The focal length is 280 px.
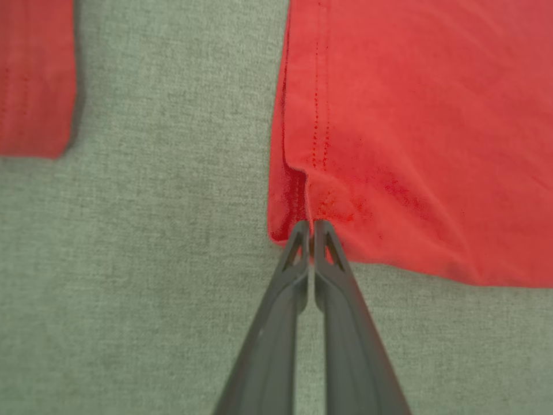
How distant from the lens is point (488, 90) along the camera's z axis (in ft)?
0.417

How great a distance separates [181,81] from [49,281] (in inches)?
3.44

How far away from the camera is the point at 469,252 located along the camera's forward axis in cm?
12.0

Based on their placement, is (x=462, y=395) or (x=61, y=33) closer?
(x=61, y=33)

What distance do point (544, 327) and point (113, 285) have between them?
0.656 feet

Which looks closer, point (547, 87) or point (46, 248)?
point (46, 248)

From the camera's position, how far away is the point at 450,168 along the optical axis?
0.123 m

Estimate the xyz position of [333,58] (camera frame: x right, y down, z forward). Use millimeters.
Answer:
(25, -66, 120)

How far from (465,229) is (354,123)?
72 millimetres

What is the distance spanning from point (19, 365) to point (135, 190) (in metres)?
0.073

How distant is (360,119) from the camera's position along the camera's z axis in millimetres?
117

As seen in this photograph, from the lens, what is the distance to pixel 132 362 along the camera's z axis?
10.8 cm

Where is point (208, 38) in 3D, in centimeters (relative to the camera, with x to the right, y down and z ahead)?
(-2.8, -6.9, 11.6)

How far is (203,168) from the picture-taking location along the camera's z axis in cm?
11.1

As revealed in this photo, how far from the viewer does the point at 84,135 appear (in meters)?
0.108

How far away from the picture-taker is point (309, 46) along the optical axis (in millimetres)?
118

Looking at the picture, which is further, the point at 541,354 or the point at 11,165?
the point at 541,354

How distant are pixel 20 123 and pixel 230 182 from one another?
2.59 inches

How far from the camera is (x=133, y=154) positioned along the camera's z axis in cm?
10.9

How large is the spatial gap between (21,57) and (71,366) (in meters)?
0.105

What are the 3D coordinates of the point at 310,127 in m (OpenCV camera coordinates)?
(0.014, -0.033, 0.115)
